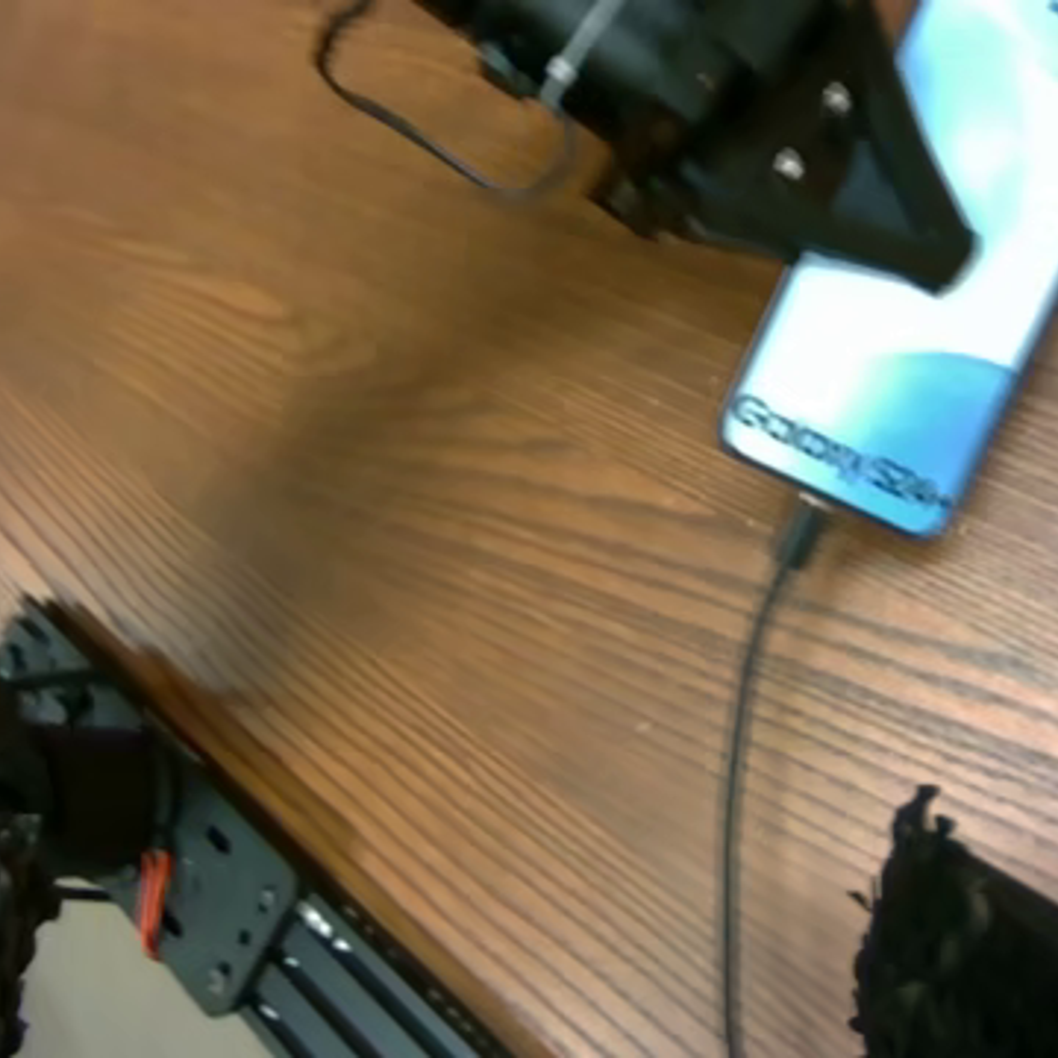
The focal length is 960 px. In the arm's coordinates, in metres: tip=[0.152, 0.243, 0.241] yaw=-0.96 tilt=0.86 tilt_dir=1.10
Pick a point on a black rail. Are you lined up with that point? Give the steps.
Black rail: pixel (236, 900)
Spot straight below the gripper: (840, 842)
Offset right in the picture ≈ -0.232 m
Offset up in the picture ≈ -0.026 m
Picture right, in the arm's axes = (cos(yaw), sin(yaw)) = (cos(-0.96), sin(-0.96)) = (0.574, -0.819)
Picture up, in the arm's axes = (-sin(yaw), cos(yaw)) = (0.819, 0.574)
Move = offset right × picture right + offset up × picture up = -0.232 × (0.574, -0.819) + (-0.026) × (0.819, 0.574) = (-0.154, 0.175) m
Target = tip + move = (0.152, 0.243) + (-0.154, 0.175) = (-0.002, 0.418) m
Length of the move = √((-0.154)² + 0.175²) = 0.233 m
Lined up (within 0.02 m)? 0.233 ≥ 0.02, so no
